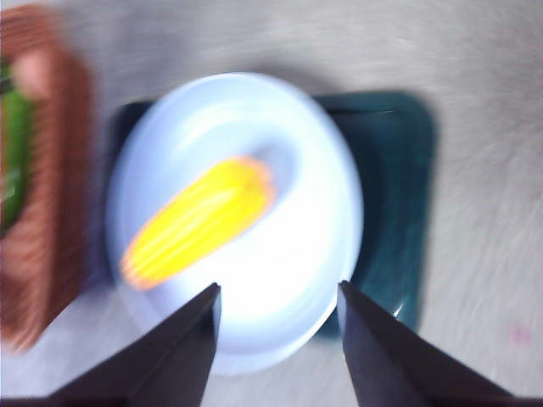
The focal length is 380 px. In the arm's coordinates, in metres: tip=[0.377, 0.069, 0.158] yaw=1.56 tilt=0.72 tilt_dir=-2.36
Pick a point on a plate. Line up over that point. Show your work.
Plate: pixel (322, 203)
Going straight down, the gripper lands at: (388, 272)
Offset right in the image ≈ -0.037 m
Offset up in the image ≈ 0.042 m
Image right, in the arm's axes = (cos(yaw), sin(yaw)) = (cos(1.56), sin(1.56)) = (0.011, 1.000)
Image up, in the arm's axes = (-sin(yaw), cos(yaw)) = (-1.000, 0.011)
Move = offset right · image right + offset up · image up = -0.037 · (0.011, 1.000) + 0.042 · (-1.000, 0.011) = (-0.042, -0.037) m
Goal = tip + move = (0.377, 0.069) + (-0.042, -0.037) = (0.335, 0.032) m
Length of the move = √((-0.042)² + (-0.037)²) = 0.056 m
Already lined up (within 0.02 m)? 0.056 ≥ 0.02, so no
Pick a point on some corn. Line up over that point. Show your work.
Corn: pixel (198, 221)
Going straight down, the gripper lands at: (388, 272)
Offset right in the image ≈ -0.104 m
Offset up in the image ≈ 0.029 m
Image right, in the arm's axes = (cos(yaw), sin(yaw)) = (cos(1.56), sin(1.56)) = (0.011, 1.000)
Image up, in the arm's axes = (-sin(yaw), cos(yaw)) = (-1.000, 0.011)
Move = offset right · image right + offset up · image up = -0.104 · (0.011, 1.000) + 0.029 · (-1.000, 0.011) = (-0.030, -0.104) m
Goal = tip + move = (0.377, 0.069) + (-0.030, -0.104) = (0.347, -0.035) m
Length of the move = √((-0.030)² + (-0.104)²) = 0.108 m
Already lined up (within 0.02 m)? 0.108 ≥ 0.02, so no
